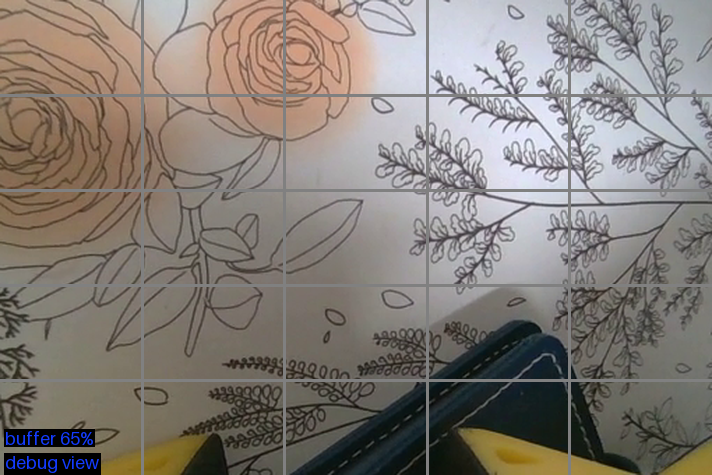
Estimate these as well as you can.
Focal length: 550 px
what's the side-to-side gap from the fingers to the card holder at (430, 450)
0.017 metres to the right
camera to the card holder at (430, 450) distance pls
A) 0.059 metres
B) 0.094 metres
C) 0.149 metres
B
